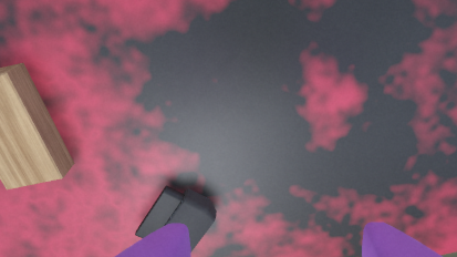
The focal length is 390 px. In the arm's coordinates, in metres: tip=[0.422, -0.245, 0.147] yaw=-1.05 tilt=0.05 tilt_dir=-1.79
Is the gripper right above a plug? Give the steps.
Plug: at (179, 212)
Spot straight below the gripper: (269, 148)
Offset right in the picture ≈ -0.041 m
Offset up in the picture ≈ -0.026 m
Picture right, in the arm's axes = (cos(yaw), sin(yaw)) = (cos(-1.05), sin(-1.05)) = (0.498, -0.867)
Picture up, in the arm's axes = (-sin(yaw), cos(yaw)) = (0.867, 0.498)
Move = offset right · picture right + offset up · picture up = -0.041 · (0.498, -0.867) + (-0.026) · (0.867, 0.498) = (-0.043, 0.023) m
Goal = tip + move = (0.422, -0.245) + (-0.043, 0.023) = (0.379, -0.222) m
Distance to move = √((-0.043)² + 0.023²) = 0.049 m
Lined up (within 0.02 m)? 0.049 ≥ 0.02, so no
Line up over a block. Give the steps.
Block: at (13, 126)
Spot straight below the gripper: (269, 148)
Offset right in the picture ≈ -0.099 m
Offset up in the picture ≈ 0.020 m
Picture right, in the arm's axes = (cos(yaw), sin(yaw)) = (cos(-1.05), sin(-1.05)) = (0.498, -0.867)
Picture up, in the arm's axes = (-sin(yaw), cos(yaw)) = (0.867, 0.498)
Move = offset right · picture right + offset up · picture up = -0.099 · (0.498, -0.867) + 0.020 · (0.867, 0.498) = (-0.032, 0.096) m
Goal = tip + move = (0.422, -0.245) + (-0.032, 0.096) = (0.390, -0.149) m
Distance to move = √((-0.032)² + 0.096²) = 0.101 m
Already lined up (within 0.02 m)? 0.101 ≥ 0.02, so no
